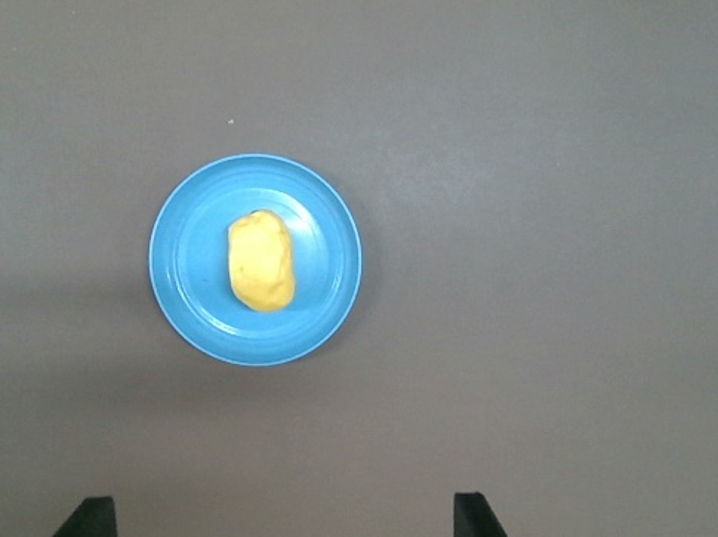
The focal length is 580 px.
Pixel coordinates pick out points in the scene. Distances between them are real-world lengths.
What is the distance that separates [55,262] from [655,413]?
617 mm

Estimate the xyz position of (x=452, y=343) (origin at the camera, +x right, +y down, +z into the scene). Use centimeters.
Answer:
(9.2, 7.5, 57.2)

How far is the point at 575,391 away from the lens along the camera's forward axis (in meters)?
0.586

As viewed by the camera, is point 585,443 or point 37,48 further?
point 585,443

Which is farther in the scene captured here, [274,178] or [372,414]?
[372,414]

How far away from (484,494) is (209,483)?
28.3 cm

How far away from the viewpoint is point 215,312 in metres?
0.541

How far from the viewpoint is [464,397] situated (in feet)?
1.893

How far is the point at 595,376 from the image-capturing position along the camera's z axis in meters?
0.586

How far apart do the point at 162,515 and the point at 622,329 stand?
0.502m

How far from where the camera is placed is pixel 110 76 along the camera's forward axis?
0.524m

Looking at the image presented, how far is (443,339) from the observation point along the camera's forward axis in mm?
570

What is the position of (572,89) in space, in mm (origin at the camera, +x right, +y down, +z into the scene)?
(201, -169, 561)

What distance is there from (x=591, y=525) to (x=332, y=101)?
507 millimetres

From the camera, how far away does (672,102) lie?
0.569m

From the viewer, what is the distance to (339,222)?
1.775 feet

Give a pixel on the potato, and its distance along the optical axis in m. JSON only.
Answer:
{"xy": [262, 261], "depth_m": 0.498}
